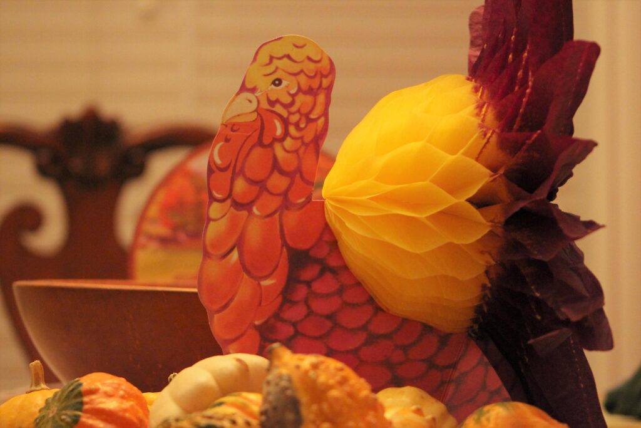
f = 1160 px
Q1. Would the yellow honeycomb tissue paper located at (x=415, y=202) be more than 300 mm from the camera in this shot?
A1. Yes.

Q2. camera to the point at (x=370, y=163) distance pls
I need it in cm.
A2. Looks like 62.9 cm.

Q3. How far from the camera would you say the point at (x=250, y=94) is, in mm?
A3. Close to 638 mm.

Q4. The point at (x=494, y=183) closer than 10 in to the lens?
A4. No.

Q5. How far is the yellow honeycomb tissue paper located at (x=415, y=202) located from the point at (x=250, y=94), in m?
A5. Straight line: 0.109 m.

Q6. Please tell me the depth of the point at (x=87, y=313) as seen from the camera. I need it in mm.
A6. 698 mm or so.

